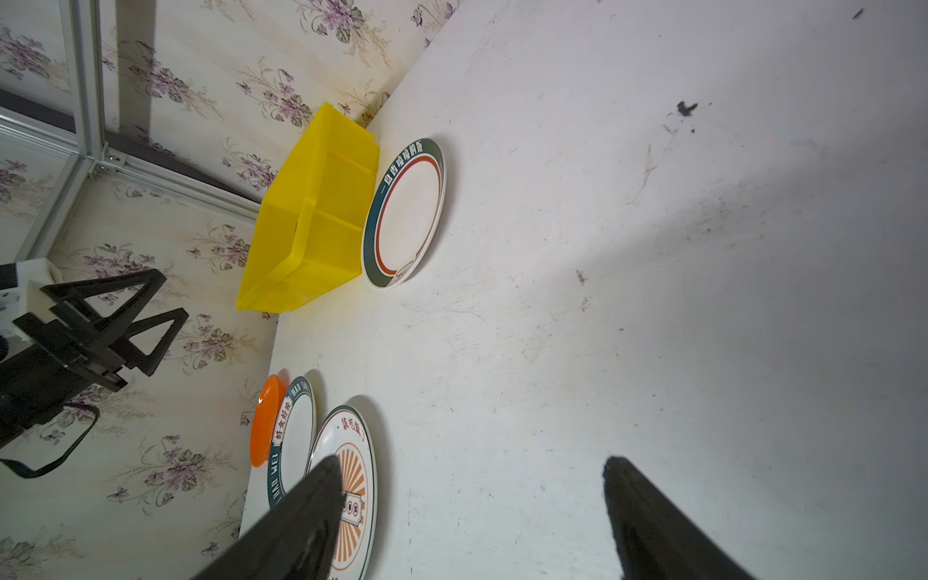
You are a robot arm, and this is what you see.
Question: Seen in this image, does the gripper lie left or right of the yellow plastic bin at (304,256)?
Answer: right

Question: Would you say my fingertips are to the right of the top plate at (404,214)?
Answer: Yes

